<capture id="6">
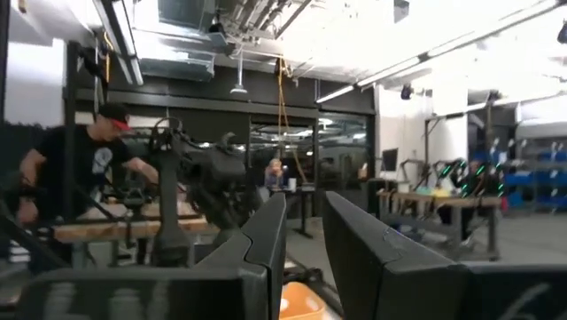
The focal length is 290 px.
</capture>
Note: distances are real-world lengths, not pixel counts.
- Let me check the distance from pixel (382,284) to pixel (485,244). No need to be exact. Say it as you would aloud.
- four hundred twenty-four centimetres
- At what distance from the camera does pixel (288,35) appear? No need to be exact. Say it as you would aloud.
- three hundred eighty-six centimetres
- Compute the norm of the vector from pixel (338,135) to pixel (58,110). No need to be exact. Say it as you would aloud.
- four hundred twenty centimetres
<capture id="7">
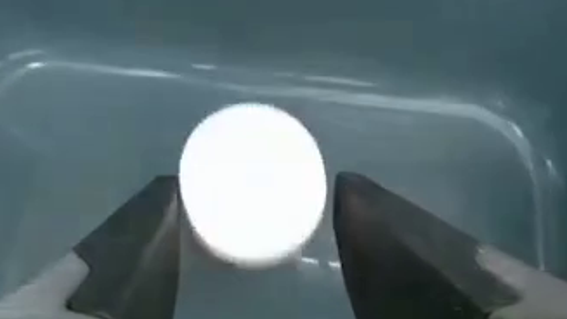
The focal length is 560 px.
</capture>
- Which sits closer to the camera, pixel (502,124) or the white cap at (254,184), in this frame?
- the white cap at (254,184)
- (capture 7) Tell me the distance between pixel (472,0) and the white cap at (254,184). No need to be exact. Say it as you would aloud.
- seven centimetres
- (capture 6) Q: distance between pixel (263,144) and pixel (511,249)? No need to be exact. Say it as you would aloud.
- three hundred seventy-six centimetres
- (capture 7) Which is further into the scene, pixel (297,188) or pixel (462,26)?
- pixel (462,26)
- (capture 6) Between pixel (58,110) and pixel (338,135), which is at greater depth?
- pixel (338,135)
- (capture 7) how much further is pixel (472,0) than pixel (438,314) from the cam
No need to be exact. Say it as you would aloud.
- six centimetres
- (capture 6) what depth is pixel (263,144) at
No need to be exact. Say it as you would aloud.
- five hundred centimetres
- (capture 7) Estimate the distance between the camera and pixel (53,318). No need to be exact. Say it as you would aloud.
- six centimetres
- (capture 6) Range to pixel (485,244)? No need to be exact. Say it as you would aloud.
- three hundred forty-one centimetres
